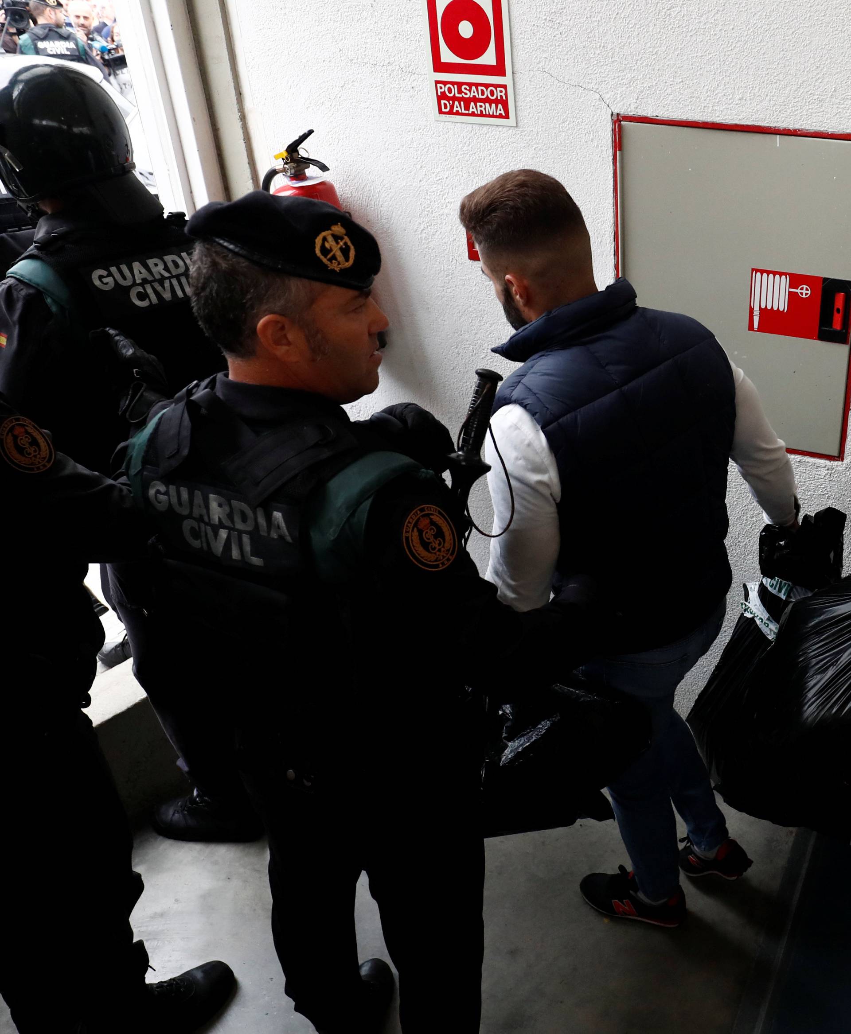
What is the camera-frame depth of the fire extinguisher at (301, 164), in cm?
254.9
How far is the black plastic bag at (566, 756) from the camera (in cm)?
159.5
